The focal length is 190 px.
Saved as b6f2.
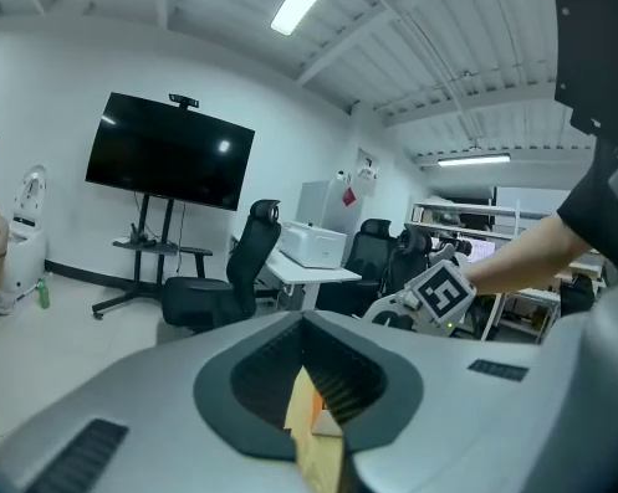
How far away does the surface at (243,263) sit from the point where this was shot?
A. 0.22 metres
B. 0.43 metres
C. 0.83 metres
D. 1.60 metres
D.
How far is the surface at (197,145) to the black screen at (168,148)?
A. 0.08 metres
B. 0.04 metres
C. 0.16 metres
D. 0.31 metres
D.
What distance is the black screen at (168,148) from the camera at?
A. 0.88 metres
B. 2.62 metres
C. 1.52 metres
C.
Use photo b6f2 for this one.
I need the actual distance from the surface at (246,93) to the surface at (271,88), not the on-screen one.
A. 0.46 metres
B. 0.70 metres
A.
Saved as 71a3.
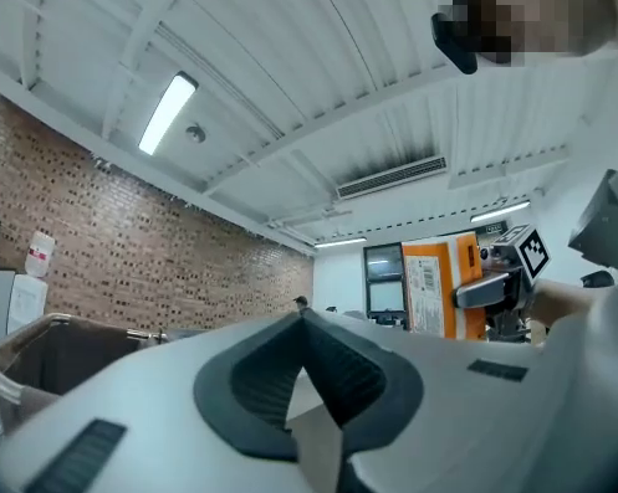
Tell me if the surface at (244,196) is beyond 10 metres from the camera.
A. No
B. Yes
A.
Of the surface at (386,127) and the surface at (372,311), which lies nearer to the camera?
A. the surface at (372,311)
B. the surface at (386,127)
B.
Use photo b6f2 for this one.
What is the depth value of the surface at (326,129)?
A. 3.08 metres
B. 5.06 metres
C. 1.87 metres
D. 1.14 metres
A.
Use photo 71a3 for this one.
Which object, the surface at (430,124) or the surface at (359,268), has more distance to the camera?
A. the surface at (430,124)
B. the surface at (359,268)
B.
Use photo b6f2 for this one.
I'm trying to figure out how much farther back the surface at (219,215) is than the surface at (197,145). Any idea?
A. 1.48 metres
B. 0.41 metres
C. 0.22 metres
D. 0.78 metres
D.
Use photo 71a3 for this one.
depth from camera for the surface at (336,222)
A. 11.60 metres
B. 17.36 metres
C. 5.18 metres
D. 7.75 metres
C.
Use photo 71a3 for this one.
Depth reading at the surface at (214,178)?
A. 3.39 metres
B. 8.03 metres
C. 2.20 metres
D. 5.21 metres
A.
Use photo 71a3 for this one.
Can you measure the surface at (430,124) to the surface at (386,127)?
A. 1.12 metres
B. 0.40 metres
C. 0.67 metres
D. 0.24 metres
C.
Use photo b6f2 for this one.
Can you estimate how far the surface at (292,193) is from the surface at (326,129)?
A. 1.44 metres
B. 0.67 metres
A.
